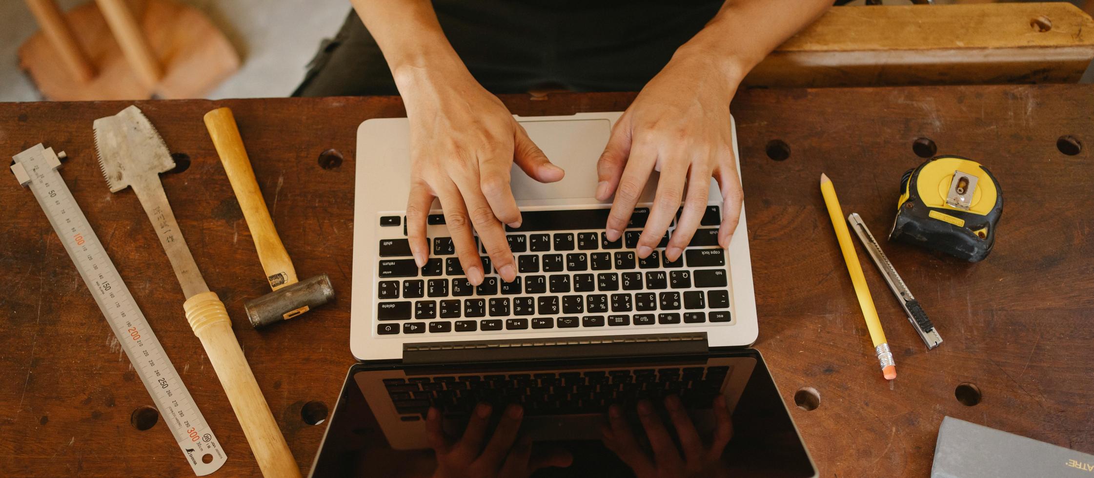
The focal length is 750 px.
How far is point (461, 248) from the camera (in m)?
0.572
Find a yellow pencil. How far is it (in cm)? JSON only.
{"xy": [858, 278], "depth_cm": 60.2}
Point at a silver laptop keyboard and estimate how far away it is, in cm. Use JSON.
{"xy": [556, 278], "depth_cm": 58.3}
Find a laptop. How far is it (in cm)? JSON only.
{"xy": [548, 310], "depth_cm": 57.6}
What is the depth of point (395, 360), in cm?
57.6
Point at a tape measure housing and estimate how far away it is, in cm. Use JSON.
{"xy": [948, 208], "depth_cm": 58.1}
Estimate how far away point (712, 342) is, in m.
0.570
